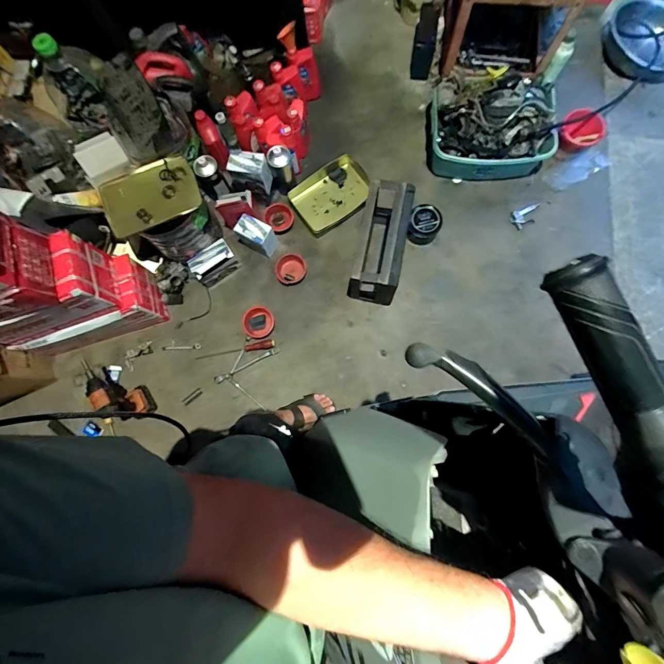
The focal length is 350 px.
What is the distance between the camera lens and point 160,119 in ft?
3.69

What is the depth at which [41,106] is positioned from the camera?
1242mm

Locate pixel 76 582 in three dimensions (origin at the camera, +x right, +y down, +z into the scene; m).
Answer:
(-0.128, 0.125, 0.177)

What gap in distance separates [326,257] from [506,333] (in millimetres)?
778

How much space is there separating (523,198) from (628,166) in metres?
0.52

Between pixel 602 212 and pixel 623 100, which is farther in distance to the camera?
pixel 623 100

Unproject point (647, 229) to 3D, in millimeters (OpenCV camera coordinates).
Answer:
(1287, -417, 1437)

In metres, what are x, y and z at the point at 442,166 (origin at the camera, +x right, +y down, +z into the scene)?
(0.450, -0.672, 1.435)

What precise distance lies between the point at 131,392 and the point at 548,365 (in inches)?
61.12

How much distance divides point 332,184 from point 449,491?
4.365 ft

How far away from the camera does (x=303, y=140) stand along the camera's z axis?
144.5 cm

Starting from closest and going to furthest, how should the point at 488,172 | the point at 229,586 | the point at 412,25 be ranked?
the point at 229,586 < the point at 488,172 < the point at 412,25

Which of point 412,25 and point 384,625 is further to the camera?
point 412,25

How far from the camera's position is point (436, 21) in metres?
1.50

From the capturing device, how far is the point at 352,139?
1605mm

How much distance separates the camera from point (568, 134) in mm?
1439

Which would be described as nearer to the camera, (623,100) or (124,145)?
(124,145)

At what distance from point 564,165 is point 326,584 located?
178.8 centimetres

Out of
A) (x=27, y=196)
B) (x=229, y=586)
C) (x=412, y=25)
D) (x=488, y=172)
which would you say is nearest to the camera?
(x=229, y=586)

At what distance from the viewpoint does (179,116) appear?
3.982ft

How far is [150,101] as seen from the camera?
108.1 centimetres

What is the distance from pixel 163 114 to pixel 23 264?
24.60 inches

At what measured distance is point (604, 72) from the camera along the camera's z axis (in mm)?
1594
